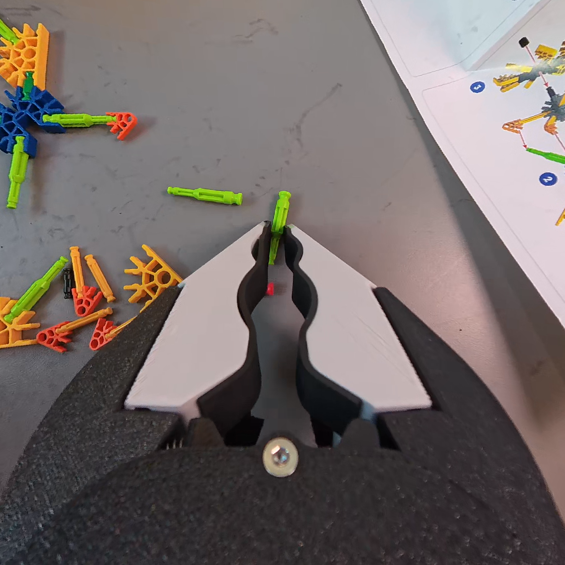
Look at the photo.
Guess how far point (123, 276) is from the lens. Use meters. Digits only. 0.151
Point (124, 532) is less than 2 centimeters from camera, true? no
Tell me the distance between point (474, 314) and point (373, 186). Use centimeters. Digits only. 8.0
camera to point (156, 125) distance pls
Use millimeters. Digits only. 157
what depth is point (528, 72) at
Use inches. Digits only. 5.7
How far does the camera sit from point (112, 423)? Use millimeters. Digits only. 63
